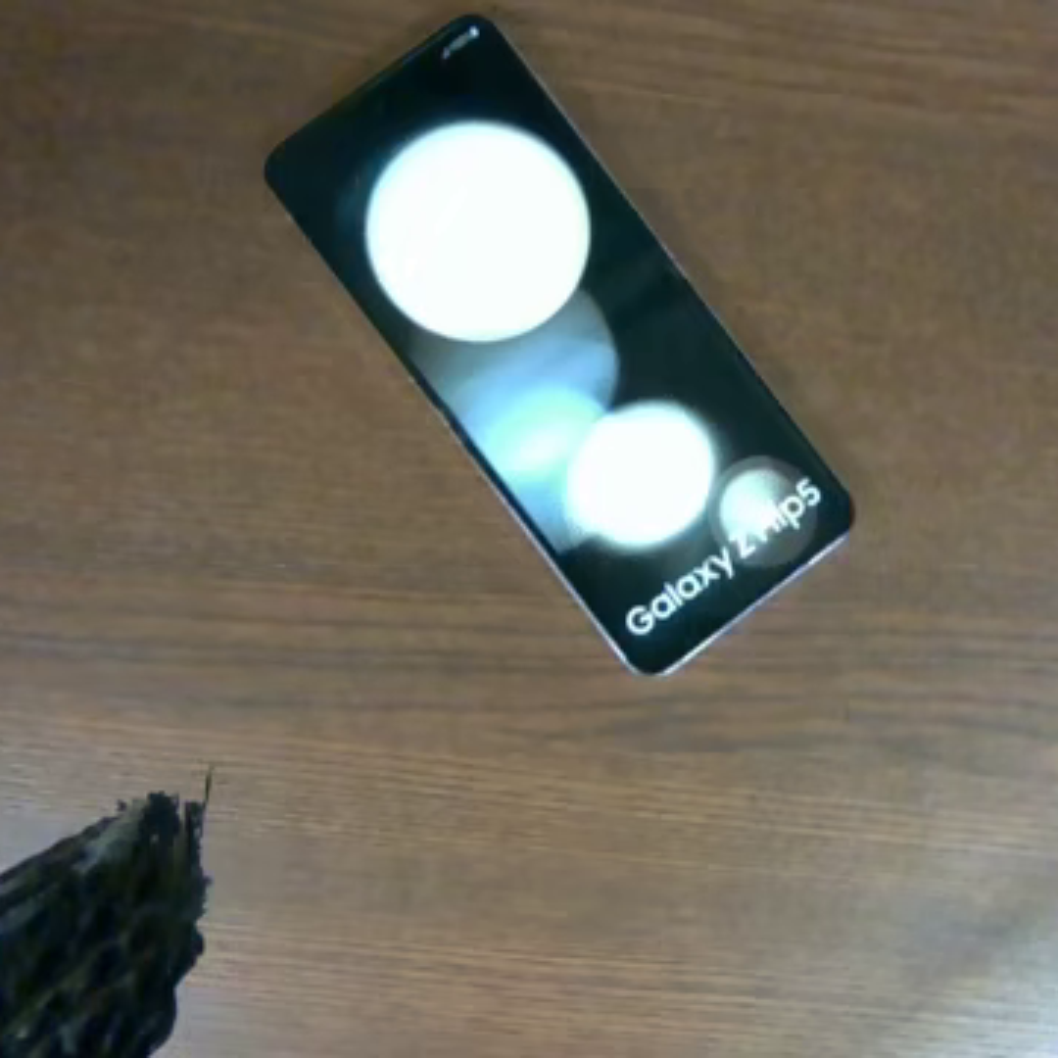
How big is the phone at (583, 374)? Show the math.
True span ≈ 16.5 cm
Endpoints: (367, 83), (755, 604)
Span in the image = sqrt((755 - 367)^2 + (604 - 83)^2) = 650 px
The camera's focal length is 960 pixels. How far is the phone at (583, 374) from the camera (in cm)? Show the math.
Depth = focal length * true span / span in the image = 960 * 16.5 / 650 = 24.4 cm
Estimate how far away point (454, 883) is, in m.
0.244
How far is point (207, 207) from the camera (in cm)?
24.6
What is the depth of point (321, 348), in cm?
24.6
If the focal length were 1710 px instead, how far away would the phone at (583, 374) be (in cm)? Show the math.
Depth = focal length * true span / span in the image = 1710 * 16.5 / 650 = 43.4 cm
